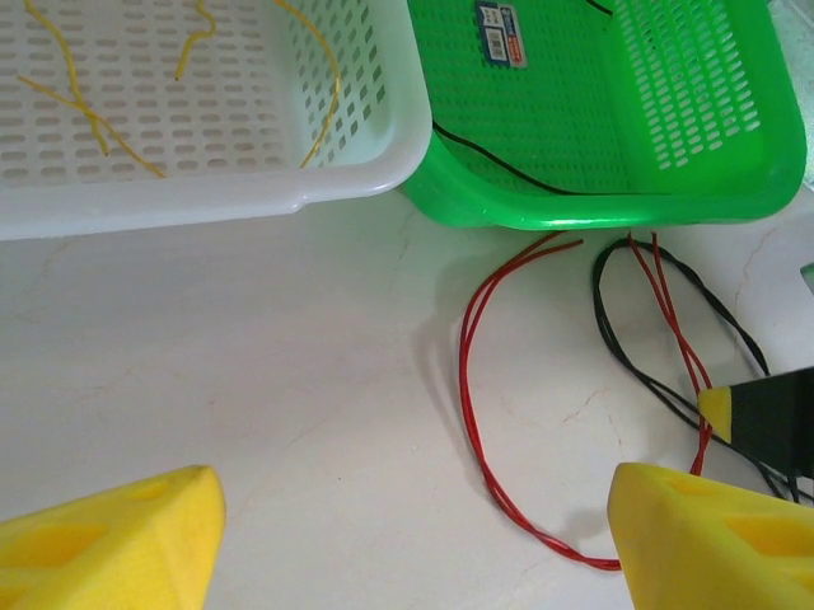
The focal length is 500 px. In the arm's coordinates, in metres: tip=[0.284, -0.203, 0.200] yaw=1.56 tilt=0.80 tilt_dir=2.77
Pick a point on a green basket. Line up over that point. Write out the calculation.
Green basket: at (712, 153)
Going straight down, the gripper lands at: (297, 467)
Offset right in the picture ≈ 0.259 m
Offset up in the picture ≈ 0.200 m
Picture right, in the arm's axes = (cos(yaw), sin(yaw)) = (cos(1.56), sin(1.56)) = (0.011, 1.000)
Picture up, in the arm's axes = (-sin(yaw), cos(yaw)) = (-1.000, 0.011)
Move = offset right × picture right + offset up × picture up = 0.259 × (0.011, 1.000) + 0.200 × (-1.000, 0.011) = (-0.197, 0.261) m
Goal = tip + move = (0.284, -0.203) + (-0.197, 0.261) = (0.087, 0.058) m
Distance to move = √((-0.197)² + 0.261²) = 0.327 m
Lined up before the move (within 0.02 m)? 0.327 ≥ 0.02, so no
